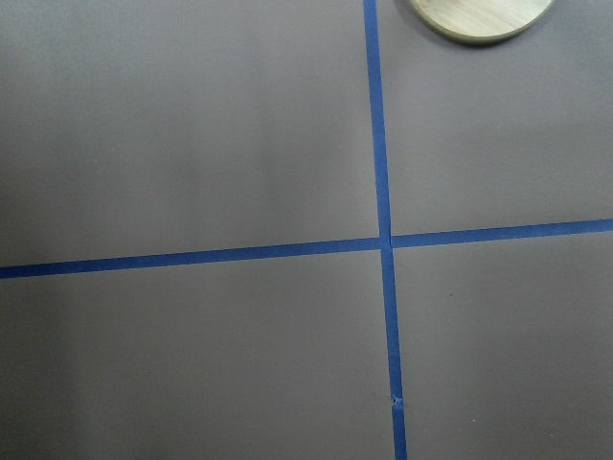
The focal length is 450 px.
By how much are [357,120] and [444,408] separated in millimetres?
246

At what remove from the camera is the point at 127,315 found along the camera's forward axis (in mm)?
376

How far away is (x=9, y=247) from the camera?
1.235 ft

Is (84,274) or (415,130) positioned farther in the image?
(84,274)

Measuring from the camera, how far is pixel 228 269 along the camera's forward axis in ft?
1.21

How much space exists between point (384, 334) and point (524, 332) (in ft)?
0.37

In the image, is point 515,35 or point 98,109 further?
point 98,109

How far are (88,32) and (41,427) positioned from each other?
13.34 inches

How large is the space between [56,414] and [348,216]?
30.6 cm

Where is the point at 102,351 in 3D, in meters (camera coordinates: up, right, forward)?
(-0.101, -0.174, 0.380)

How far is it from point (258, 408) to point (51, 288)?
203 millimetres

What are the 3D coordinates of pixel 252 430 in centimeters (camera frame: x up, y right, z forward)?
(-16.8, -4.6, 37.8)

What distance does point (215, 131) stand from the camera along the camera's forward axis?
359mm

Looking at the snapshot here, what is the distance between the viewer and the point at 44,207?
0.37 m

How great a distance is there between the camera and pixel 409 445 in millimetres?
372

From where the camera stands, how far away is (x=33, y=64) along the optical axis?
1.188 feet

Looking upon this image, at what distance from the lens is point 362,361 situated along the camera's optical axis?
0.37 metres

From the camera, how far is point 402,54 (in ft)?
1.13

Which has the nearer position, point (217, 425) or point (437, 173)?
point (437, 173)

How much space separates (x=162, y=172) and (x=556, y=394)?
369 mm

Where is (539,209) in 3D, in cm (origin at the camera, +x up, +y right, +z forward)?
(1.8, 18.3, 35.0)
